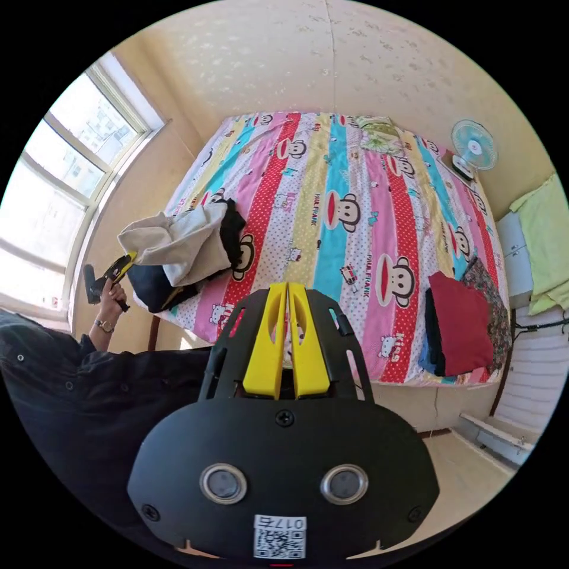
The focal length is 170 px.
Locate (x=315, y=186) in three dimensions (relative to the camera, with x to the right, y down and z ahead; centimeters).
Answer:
(15.7, -54.9, 77.3)

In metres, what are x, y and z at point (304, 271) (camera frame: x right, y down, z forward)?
(0.082, -0.080, 0.691)

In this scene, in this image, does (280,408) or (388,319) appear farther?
(388,319)

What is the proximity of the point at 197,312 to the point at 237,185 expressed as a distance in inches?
29.51

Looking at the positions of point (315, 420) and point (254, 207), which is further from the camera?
point (254, 207)

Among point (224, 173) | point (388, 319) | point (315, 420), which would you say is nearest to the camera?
point (315, 420)

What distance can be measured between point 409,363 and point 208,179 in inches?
59.91

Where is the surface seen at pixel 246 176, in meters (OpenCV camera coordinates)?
(-0.237, -0.693, 0.853)

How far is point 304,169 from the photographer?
80.7 cm

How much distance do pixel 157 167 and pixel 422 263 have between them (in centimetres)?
216.7

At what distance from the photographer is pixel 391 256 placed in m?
0.66

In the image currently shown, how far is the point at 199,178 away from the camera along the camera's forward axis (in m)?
0.91

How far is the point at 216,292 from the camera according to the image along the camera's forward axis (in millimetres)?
734

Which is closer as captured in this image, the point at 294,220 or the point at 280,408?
the point at 280,408

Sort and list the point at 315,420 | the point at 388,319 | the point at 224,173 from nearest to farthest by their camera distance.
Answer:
the point at 315,420
the point at 388,319
the point at 224,173

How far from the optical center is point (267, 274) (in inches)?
27.61

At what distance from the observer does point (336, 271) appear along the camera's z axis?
686 mm

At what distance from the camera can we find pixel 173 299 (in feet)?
2.40

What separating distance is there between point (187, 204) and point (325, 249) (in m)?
0.89

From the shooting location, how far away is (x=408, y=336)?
22.85 inches

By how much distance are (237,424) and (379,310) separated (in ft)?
2.34

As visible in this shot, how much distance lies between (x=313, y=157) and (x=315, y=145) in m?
0.15

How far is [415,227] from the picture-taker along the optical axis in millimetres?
662
